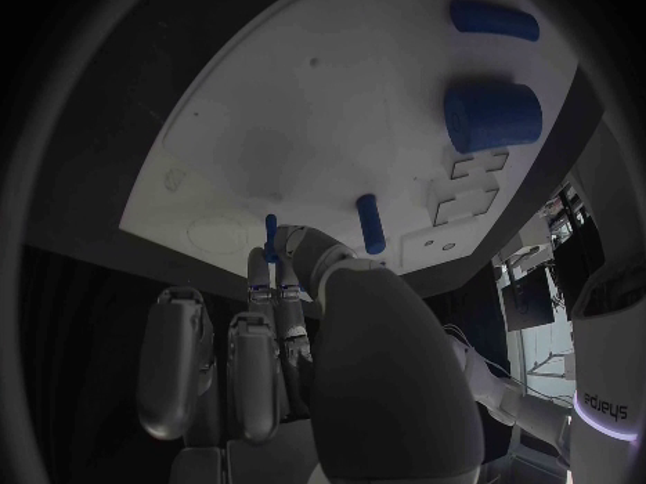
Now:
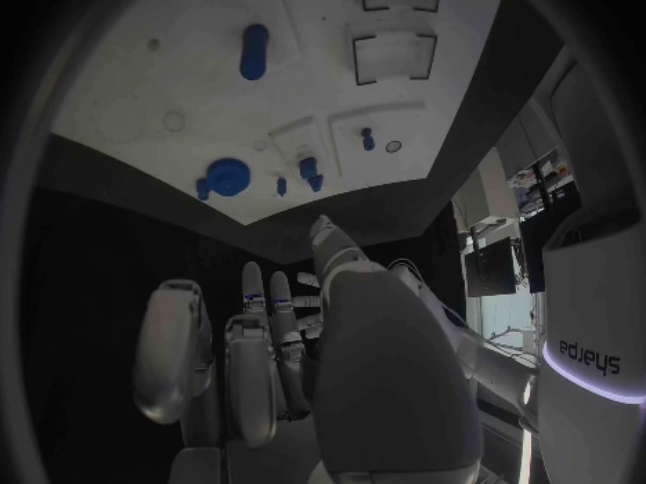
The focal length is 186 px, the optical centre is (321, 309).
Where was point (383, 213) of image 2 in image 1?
[431, 281]
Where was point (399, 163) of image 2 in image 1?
[450, 252]
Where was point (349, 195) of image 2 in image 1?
[404, 275]
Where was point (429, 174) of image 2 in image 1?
[474, 251]
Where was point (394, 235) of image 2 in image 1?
[438, 292]
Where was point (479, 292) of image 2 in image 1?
[518, 325]
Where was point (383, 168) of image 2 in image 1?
[437, 257]
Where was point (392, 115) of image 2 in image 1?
[451, 229]
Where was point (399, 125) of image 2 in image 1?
[455, 233]
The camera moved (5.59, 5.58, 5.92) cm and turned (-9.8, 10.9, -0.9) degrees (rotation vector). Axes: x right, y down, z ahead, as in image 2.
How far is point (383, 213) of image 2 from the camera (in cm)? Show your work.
Same point in image 1: (431, 281)
Lens distortion: too large to triangulate
Estimated depth ≈ 44.2 cm
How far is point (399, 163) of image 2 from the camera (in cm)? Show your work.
Same point in image 1: (450, 252)
Lens distortion: too large to triangulate
Estimated depth ≈ 24.7 cm
